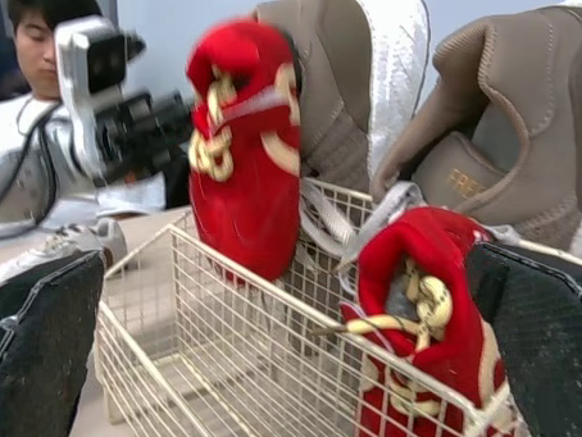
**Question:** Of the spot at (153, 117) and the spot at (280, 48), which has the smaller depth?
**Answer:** The spot at (280, 48).

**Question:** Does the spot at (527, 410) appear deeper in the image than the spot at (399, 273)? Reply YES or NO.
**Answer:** NO.

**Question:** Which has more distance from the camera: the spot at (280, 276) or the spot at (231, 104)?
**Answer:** The spot at (280, 276).

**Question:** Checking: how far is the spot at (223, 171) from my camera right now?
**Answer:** Approximately 0.284 m.

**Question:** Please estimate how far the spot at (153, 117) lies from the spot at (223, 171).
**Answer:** Approximately 0.094 m.

